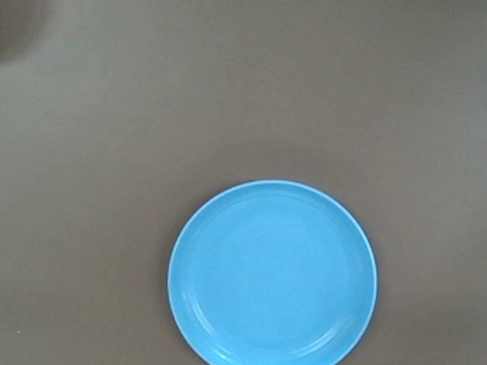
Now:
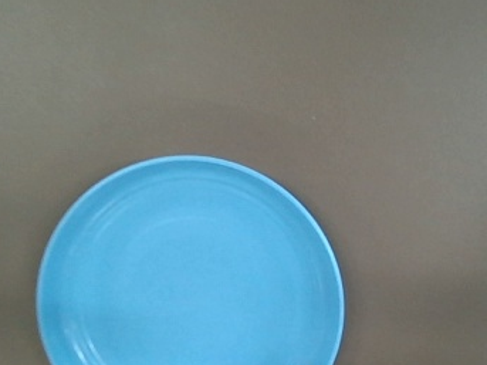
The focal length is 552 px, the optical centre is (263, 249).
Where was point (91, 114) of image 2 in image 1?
[208, 149]
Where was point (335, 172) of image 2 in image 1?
[372, 193]
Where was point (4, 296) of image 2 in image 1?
[140, 273]
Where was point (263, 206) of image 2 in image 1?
[323, 215]
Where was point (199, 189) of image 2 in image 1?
[280, 202]
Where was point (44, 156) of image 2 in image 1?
[174, 177]
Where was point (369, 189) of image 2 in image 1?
[395, 205]
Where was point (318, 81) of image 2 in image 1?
[363, 131]
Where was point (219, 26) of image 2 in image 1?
[297, 93]
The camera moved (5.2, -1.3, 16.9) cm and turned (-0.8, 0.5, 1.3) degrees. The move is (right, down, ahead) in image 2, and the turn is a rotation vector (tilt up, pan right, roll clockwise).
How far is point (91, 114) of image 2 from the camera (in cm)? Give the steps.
In image 1: (208, 149)
Lens distortion: small
Corrected for the turn = (208, 149) rotated by (0.8, -0.5, -1.3) degrees = (201, 142)
Disparity in x = 201 − 91 = 110 px
Pixels from centre = 201 − 263 = -62 px
Depth = (focal length × move right − pixels from centre × move ahead) / disparity = (552 × 5.2 − (-62) × 16.9) / 110 = (2870.4 − (-1047.8)) / 110 = 3918.2 / 110 = 35.6 cm
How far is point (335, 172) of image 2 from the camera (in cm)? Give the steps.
In image 1: (372, 193)
Lens distortion: small
Corrected for the turn = (372, 193) rotated by (0.8, -0.5, -1.3) degrees = (366, 183)
Disparity in x = 366 − 335 = 31 px
Pixels from centre = 366 − 263 = 103 px
Depth = (focal length × move right − pixels from centre × move ahead) / disparity = (552 × 5.2 − 103 × 16.9) / 31 = (2870.4 − 1740.7) / 31 = 1129.7 / 31 = 36.4 cm
